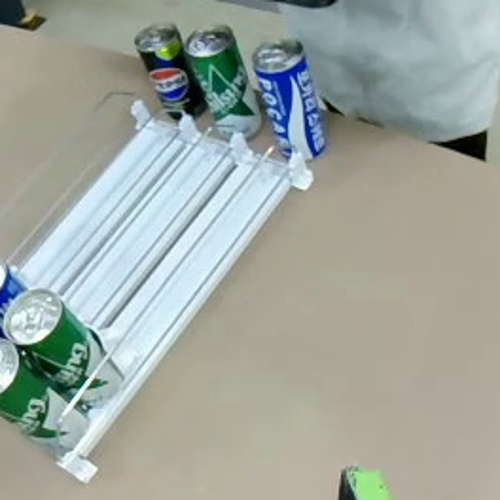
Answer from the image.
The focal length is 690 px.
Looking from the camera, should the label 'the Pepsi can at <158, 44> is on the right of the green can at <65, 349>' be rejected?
no
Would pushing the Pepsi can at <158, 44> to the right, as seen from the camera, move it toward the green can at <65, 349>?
no
